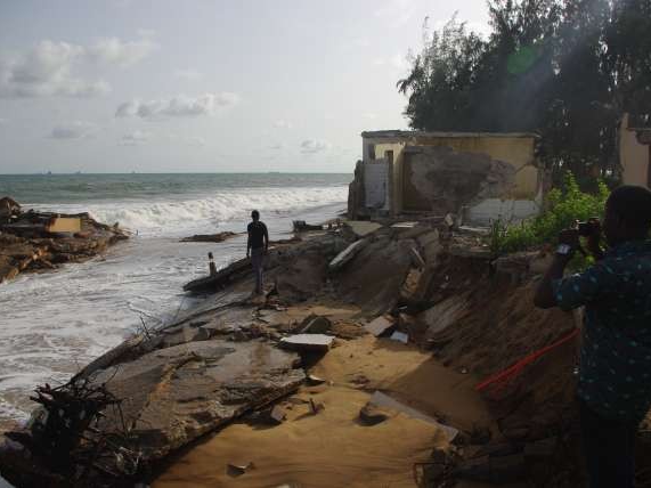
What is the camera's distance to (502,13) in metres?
29.0

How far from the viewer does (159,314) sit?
11262 millimetres

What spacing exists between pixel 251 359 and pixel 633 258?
4.72m

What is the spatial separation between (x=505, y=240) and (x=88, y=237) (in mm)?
17123

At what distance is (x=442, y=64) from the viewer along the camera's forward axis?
32632 millimetres

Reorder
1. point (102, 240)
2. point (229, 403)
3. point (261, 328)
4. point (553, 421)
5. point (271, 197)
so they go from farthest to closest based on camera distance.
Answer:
point (271, 197)
point (102, 240)
point (261, 328)
point (229, 403)
point (553, 421)

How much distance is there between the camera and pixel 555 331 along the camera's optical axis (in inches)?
206

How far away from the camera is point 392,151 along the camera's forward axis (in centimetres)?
1564

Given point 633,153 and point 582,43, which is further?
point 582,43

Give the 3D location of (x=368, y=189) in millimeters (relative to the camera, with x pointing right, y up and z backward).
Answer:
(1351, 1688, -17392)

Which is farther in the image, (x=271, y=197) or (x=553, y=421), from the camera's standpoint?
(x=271, y=197)

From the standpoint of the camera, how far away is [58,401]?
4.27 metres

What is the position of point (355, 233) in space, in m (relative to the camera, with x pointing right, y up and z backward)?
(0.67, 0.24, -12.59)

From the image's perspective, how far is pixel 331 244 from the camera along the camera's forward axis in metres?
12.2

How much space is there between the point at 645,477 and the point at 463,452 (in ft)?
4.37

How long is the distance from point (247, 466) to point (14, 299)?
10672mm

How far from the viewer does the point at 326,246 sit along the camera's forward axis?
1213cm

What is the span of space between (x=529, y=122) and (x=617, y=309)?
88.3ft

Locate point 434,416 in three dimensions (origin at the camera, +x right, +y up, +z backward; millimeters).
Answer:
(1006, -1588, -5130)

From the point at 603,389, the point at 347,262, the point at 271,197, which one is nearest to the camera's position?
the point at 603,389

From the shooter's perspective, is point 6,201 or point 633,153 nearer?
point 633,153

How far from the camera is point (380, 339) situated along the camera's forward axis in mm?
7591

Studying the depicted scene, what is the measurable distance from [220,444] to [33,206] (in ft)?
121
